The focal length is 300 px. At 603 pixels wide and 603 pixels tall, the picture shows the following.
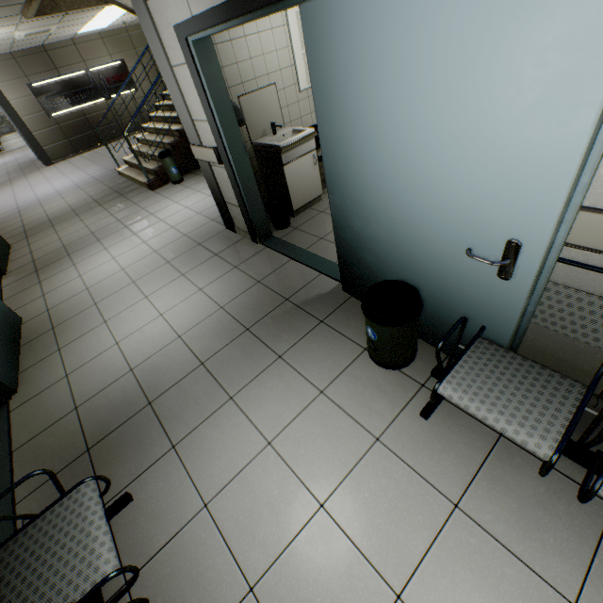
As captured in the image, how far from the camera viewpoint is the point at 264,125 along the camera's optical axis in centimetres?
403

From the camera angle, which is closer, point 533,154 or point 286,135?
point 533,154

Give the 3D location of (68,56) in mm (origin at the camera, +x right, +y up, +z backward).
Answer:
(-8435, 8878, -10906)

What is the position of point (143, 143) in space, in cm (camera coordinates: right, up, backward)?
(-420, 420, -802)

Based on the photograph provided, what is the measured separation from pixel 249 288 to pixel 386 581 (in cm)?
258

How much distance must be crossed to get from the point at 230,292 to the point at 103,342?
140cm

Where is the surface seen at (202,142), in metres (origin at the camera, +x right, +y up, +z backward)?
(-1.17, 1.87, -3.55)

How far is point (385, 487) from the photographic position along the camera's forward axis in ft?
5.57

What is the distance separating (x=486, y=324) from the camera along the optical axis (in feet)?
5.72

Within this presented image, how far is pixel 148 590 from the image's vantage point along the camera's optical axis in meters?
1.58

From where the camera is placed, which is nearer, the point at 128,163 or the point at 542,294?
the point at 542,294

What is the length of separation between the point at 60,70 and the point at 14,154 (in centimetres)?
934

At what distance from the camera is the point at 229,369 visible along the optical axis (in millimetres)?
2541

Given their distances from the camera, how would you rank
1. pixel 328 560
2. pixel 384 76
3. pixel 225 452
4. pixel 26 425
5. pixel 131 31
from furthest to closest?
pixel 131 31, pixel 26 425, pixel 225 452, pixel 328 560, pixel 384 76

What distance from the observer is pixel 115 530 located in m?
1.82

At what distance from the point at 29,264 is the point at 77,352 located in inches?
126

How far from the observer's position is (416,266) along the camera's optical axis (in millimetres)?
1938

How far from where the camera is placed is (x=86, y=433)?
237cm

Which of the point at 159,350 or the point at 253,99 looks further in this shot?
the point at 253,99

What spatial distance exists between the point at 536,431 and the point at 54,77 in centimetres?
1625

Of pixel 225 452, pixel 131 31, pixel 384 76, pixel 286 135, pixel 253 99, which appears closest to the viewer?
pixel 384 76

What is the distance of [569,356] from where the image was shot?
5.64ft

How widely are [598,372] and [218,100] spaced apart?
351 centimetres
